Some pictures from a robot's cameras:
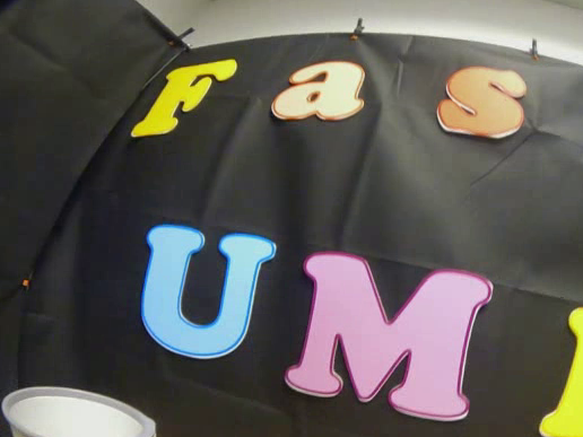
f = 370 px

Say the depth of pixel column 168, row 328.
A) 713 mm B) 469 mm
A)
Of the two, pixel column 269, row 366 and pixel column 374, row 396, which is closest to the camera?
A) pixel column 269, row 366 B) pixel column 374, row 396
B)
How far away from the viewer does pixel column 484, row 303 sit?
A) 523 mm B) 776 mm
A)
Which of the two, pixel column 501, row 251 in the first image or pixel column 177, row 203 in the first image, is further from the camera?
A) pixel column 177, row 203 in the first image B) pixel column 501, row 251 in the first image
A)
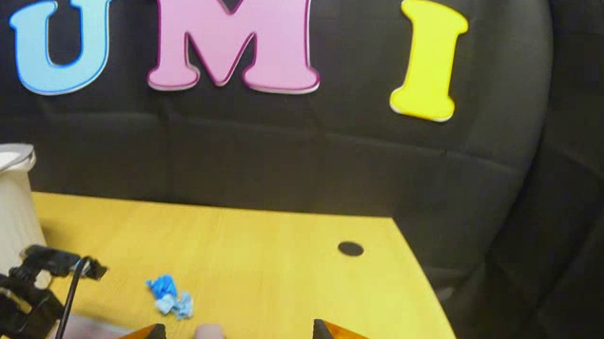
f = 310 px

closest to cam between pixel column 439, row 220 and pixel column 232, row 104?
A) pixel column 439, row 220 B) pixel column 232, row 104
B)
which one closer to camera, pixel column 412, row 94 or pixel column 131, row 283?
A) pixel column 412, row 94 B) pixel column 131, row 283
B)
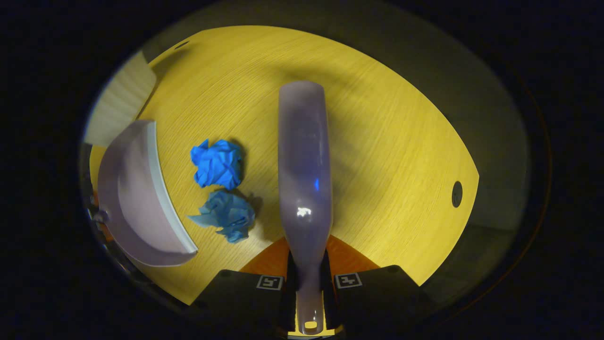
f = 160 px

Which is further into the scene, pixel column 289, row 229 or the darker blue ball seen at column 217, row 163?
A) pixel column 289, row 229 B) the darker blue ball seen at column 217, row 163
B)
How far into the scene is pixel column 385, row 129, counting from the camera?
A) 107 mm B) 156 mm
B)
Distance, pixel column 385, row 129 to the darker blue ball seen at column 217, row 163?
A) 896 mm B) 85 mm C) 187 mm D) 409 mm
C)
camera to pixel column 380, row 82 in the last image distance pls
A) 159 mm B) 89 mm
A)
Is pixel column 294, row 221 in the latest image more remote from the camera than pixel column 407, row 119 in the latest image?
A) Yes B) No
B)
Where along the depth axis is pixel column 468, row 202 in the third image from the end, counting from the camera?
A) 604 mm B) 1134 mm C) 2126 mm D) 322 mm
A)
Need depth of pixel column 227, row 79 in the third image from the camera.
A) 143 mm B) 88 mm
A)
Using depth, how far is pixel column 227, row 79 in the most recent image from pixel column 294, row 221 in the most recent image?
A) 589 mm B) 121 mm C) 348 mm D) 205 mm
D)
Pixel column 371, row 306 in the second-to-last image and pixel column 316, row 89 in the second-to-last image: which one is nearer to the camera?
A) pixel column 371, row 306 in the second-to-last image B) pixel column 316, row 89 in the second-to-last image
A)
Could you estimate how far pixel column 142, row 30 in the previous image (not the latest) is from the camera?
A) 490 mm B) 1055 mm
A)
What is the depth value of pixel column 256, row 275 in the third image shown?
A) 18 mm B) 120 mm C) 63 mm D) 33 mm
C)
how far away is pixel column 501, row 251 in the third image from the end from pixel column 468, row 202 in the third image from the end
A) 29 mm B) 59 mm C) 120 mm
C)
